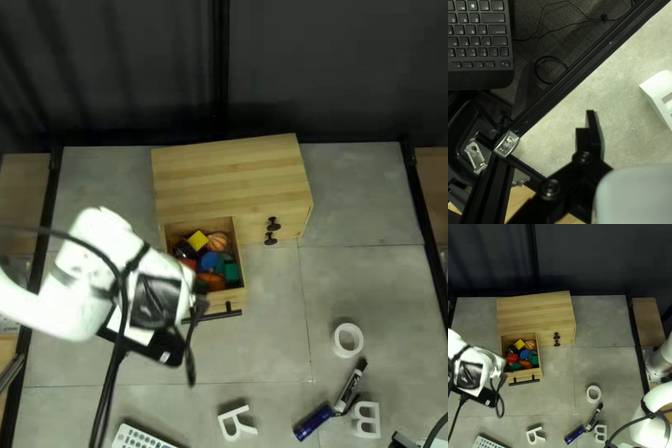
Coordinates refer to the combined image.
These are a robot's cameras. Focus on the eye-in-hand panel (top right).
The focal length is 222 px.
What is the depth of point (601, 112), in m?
0.30
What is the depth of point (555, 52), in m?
1.22
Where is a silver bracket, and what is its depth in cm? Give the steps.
Location: (507, 144)
Edge pixels: (499, 155), (514, 133)
Size in pixels = √((514 − 499)² + (155 − 133)²) = 27 px
Physical size ≈ 3.7 cm
Depth = focal length × physical size ÷ size in pixels = 222 × 3.7 ÷ 27 = 30.4 cm
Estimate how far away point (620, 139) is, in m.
0.33
